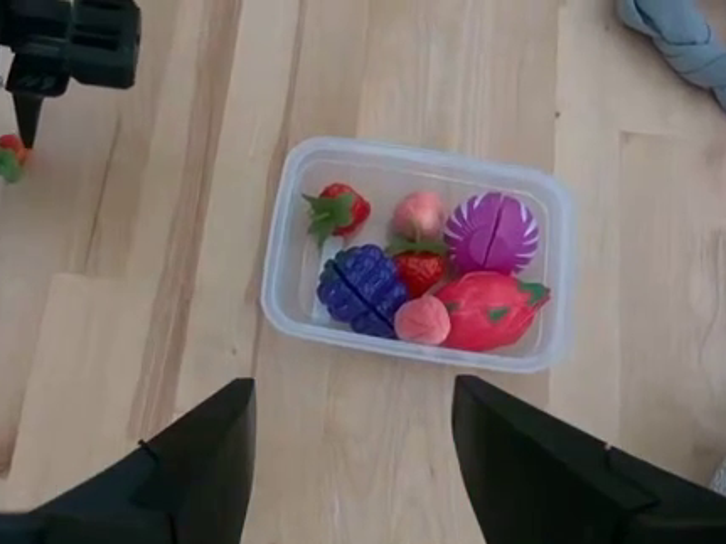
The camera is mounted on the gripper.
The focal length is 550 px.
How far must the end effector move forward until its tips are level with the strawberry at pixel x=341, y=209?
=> It's 0.239 meters.
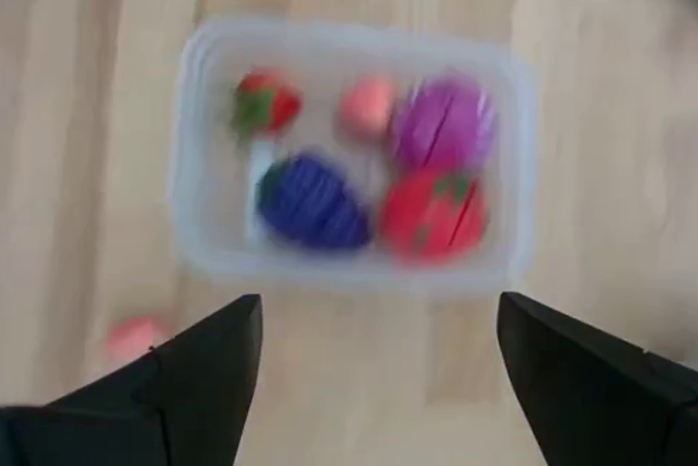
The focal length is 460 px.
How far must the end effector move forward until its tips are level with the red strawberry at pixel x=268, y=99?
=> It's 0.144 meters.
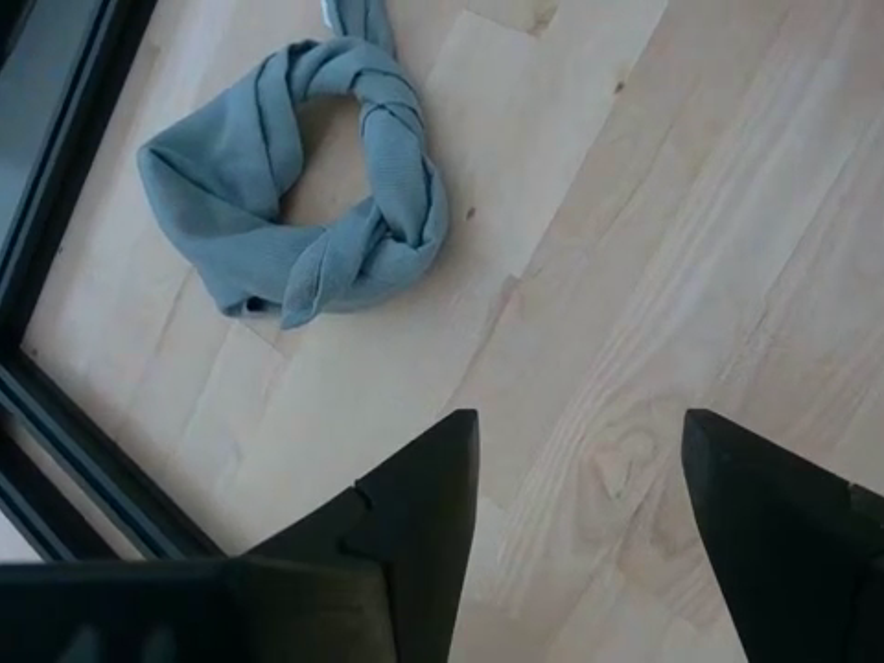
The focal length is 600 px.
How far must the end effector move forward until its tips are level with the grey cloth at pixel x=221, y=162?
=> It's 0.212 meters.
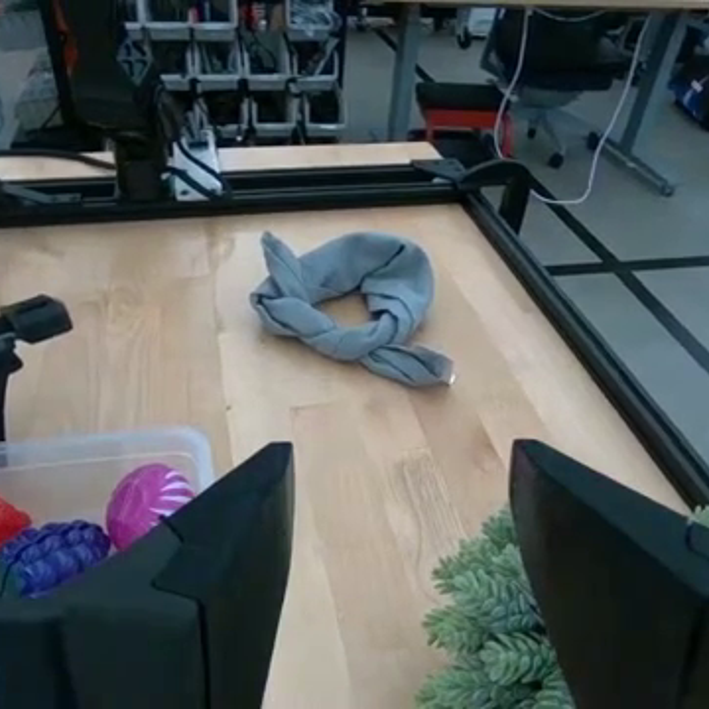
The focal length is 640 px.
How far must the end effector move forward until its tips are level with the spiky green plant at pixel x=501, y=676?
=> It's 0.083 meters.
